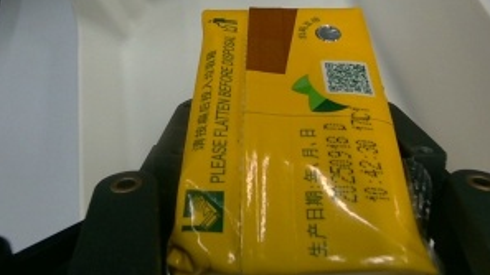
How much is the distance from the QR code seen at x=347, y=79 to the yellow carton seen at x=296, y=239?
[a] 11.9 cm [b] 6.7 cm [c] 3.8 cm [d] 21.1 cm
[c]
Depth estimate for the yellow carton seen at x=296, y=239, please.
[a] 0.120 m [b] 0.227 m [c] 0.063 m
[c]
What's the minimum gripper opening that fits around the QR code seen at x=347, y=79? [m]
0.010 m
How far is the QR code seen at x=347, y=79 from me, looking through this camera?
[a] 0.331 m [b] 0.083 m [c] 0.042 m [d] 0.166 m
[b]
